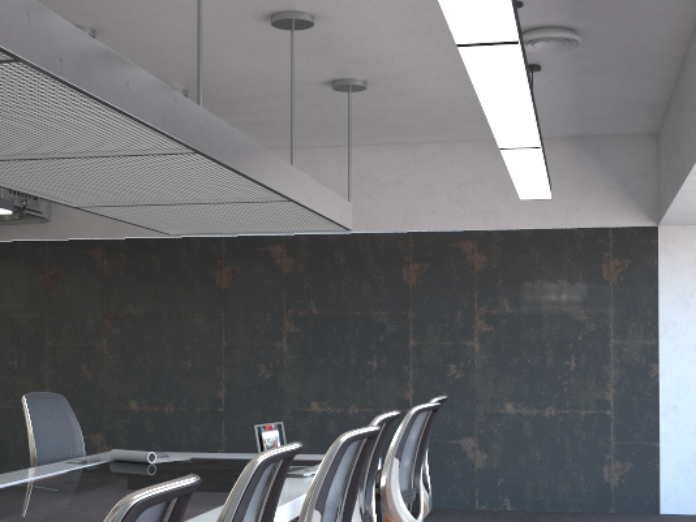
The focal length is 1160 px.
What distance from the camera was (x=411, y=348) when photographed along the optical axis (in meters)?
10.6

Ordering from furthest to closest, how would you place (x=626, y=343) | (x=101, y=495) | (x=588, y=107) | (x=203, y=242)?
(x=203, y=242), (x=626, y=343), (x=588, y=107), (x=101, y=495)

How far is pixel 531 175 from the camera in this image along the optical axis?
22.0 feet

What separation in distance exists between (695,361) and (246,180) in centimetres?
560

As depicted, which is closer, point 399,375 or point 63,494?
point 63,494

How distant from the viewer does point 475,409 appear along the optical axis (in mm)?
10436

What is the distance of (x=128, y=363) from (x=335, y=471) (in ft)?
24.4

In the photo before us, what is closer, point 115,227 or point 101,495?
point 101,495

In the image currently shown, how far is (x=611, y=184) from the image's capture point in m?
10.3

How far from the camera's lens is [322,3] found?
645cm

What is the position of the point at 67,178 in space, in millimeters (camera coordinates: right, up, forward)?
(-1425, 414, 5906)

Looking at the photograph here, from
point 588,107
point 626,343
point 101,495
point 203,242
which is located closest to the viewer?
point 101,495

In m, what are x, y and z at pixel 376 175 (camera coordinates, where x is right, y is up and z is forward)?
(0.26, 0.79, 10.79)

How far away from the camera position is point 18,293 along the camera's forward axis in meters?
11.4

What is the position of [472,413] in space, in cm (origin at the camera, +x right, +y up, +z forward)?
(113, -139, 1043)

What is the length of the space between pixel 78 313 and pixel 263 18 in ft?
17.6

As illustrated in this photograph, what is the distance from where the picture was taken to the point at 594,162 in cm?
1040

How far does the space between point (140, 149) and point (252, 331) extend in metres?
5.97

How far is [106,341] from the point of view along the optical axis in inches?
441

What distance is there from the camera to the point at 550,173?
34.3 ft

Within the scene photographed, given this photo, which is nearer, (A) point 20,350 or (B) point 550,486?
(B) point 550,486

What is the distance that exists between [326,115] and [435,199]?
1.68 m

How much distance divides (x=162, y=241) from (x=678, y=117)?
517 cm
